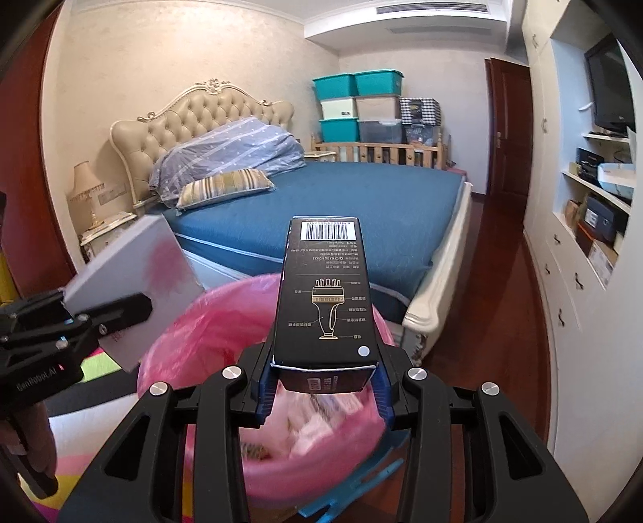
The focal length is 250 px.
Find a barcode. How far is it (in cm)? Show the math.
Pixel: (311, 229)
Endpoints: (301, 230), (354, 230)
Apparent size = 354 − 301 = 53 px
Real size ≈ 2.8 cm
Depth = focal length × real size / apparent size = 250 × 2.8 / 53 = 13.2 cm
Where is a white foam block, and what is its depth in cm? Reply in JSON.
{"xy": [146, 260], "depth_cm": 12.1}
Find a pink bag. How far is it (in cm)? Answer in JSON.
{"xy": [233, 316], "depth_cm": 28.3}
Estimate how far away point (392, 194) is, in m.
1.101
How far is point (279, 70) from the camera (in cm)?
231.7
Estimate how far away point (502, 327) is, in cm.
108.2
